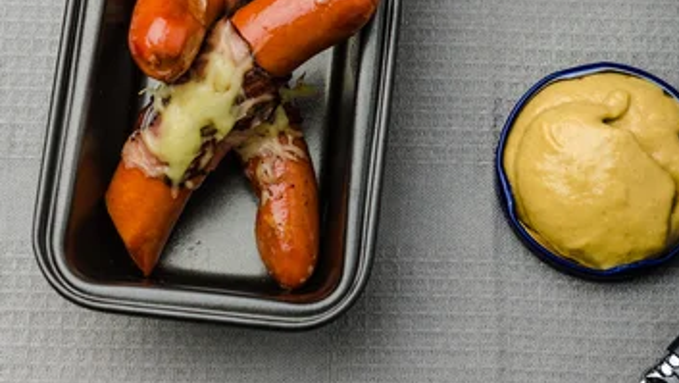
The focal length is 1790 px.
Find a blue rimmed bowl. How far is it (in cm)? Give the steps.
Location: (572, 262)
Opposite edges: (568, 274), (637, 68)
Apparent span = √((637 − 568)² + (274 − 68)²) = 217 px
Actual span ≈ 7.8 cm
Depth = focal length × actual span ÷ apparent span = 1790 × 7.8 ÷ 217 = 64.3 cm
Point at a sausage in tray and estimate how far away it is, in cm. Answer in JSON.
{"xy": [229, 99], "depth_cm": 59.6}
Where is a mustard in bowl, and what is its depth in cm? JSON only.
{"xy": [604, 170], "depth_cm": 62.8}
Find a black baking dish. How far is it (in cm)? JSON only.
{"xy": [99, 79], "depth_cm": 60.6}
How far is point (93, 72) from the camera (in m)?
0.600
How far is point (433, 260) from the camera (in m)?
0.658
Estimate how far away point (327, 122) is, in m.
0.656
